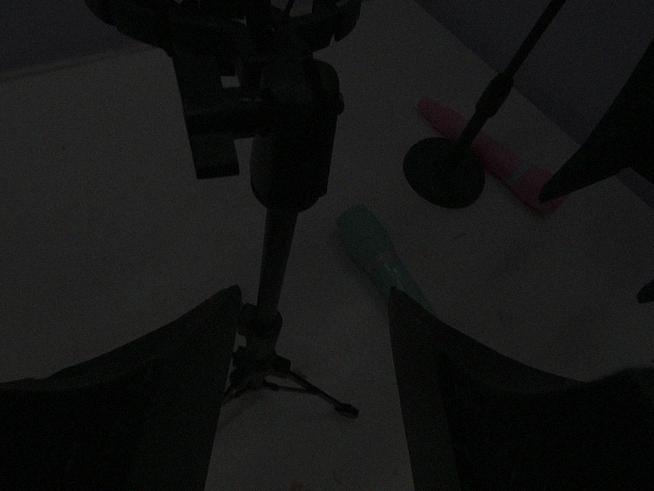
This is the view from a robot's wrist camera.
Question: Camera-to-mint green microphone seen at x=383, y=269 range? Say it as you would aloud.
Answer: three hundred ninety-nine millimetres

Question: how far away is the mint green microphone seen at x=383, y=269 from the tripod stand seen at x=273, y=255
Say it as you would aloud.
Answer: two hundred sixty millimetres

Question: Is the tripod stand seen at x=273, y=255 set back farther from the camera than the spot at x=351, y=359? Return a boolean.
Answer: false

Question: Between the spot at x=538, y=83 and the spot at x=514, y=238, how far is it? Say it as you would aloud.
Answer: three hundred thirty-eight millimetres

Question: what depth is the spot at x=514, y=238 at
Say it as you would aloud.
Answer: four hundred ninety-nine millimetres

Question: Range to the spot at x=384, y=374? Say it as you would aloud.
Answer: three hundred eighty-one millimetres

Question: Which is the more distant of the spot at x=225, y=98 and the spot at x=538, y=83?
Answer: the spot at x=538, y=83

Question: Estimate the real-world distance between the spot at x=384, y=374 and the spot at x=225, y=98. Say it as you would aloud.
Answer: three hundred forty millimetres

